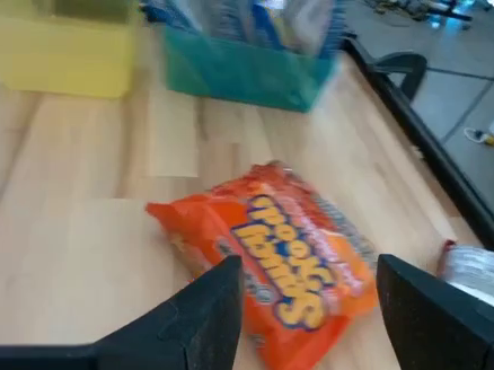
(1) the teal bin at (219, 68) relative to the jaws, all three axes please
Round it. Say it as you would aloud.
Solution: three inches to the left, two inches up, twelve inches forward
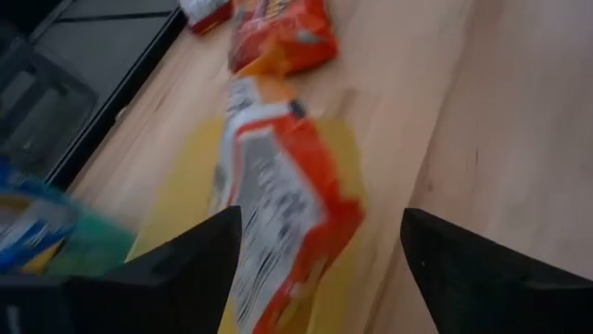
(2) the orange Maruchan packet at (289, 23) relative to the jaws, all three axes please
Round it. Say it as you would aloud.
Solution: one inch to the left, three inches up, eight inches forward
